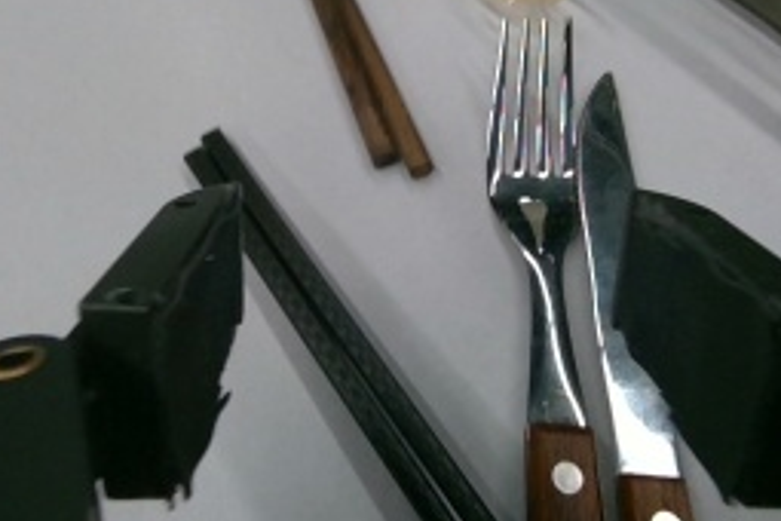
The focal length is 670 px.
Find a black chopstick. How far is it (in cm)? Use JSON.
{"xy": [424, 470], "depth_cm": 13.5}
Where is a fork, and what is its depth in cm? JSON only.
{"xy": [534, 188], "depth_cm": 16.9}
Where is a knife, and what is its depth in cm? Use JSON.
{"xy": [653, 510], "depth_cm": 12.3}
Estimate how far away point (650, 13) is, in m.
0.205
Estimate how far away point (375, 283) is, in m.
0.160
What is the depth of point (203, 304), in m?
0.081
